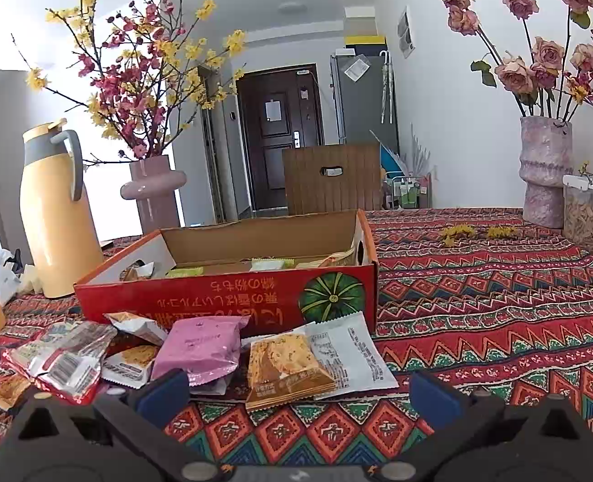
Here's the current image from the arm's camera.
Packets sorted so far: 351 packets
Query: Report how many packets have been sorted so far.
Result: So far, 351 packets have been sorted.
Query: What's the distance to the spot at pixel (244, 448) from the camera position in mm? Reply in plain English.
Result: The spot at pixel (244, 448) sits 182 millimeters from the camera.
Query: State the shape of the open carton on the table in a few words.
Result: Rectangular, with low sides
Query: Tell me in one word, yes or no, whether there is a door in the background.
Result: Yes
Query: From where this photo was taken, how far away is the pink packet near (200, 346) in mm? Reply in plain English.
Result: By my estimate, the pink packet near (200, 346) is 237 millimeters from the camera.
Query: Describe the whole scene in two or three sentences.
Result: A table covered with a colorful patterned cloth holds an open red carton with several snack packets in front of it. Vases of flowers stand on both sides, along with a yellow and gray jug on the left. Behind the table are a dark door, a gray cabinet and pale walls.
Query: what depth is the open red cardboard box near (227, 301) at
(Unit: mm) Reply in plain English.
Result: Relative to the camera, the open red cardboard box near (227, 301) sits at a depth of 298 millimeters.
